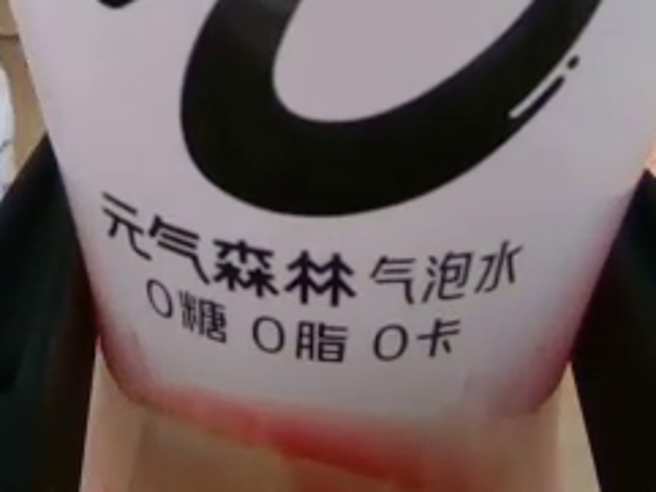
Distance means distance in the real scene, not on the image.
Judging from the image, how far is pixel [167, 156] from pixel [306, 115]? Tell me briefly.
Best guess: 1.3 cm.
Give me the range from the camera to pixel [77, 161]. Tell me briefly.
7.8 cm from the camera.
Tell me the distance from the camera to pixel [167, 156]. Answer in a sentence.
Pixel [167, 156] sits about 7.0 cm away.
Depth of pixel [25, 441] from the viewer? Answer in a sentence.
That's 7.3 cm.
Not the pixel distance, the real one: how far is pixel [572, 305] from pixel [25, 441]? Answer in a sentence.
It comes to 5.3 cm.
camera distance: pixel [306, 115] less than pixel [363, 392]? Reply YES or NO.
YES
